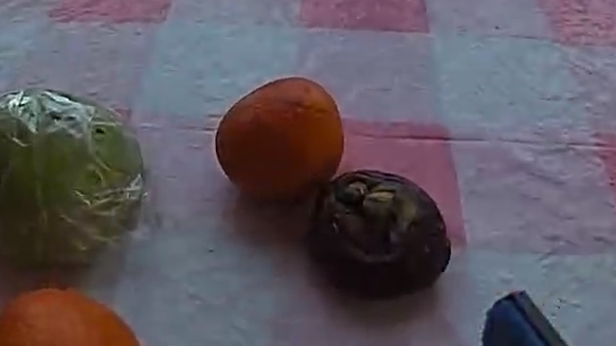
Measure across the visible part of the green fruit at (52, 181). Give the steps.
Physical span ≈ 5.0 cm
Opposite edges: (52, 91), (52, 263)
Span in pixels = 263 - 91 = 172 px
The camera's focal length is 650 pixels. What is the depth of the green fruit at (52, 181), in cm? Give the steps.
Distance from the camera = focal length × physical span / span in pixels = 650 × 5.0 / 172 = 18.9 cm
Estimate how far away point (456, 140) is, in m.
0.216
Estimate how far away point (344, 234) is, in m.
0.170
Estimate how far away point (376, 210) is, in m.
0.168
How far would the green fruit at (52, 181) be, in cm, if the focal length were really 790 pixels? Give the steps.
Distance from the camera = focal length × physical span / span in pixels = 790 × 5.0 / 172 = 23.0 cm
